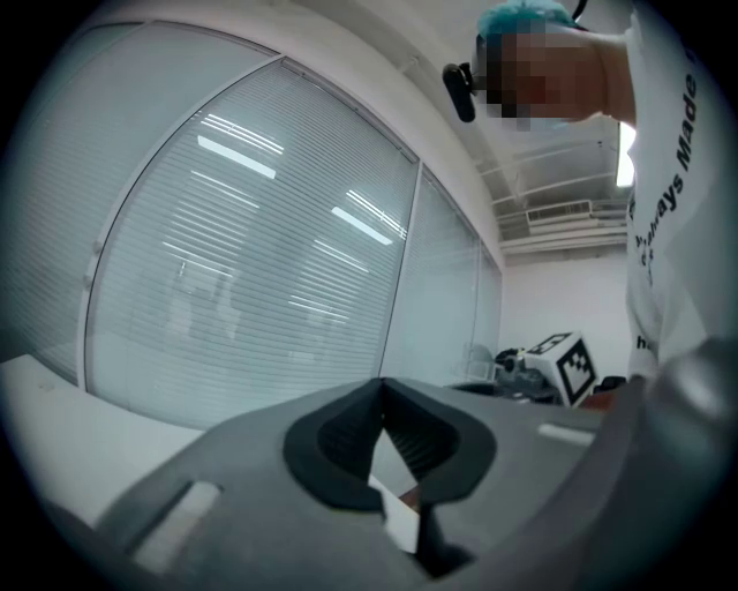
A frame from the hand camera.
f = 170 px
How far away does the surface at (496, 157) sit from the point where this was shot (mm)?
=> 1886 mm.
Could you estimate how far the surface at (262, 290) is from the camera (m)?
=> 0.615 m.
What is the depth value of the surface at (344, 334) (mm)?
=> 840 mm.
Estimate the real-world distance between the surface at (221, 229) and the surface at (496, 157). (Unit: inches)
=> 132.0 in.
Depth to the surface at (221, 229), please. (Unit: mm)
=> 513 mm.
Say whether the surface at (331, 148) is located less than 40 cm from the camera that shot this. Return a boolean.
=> False
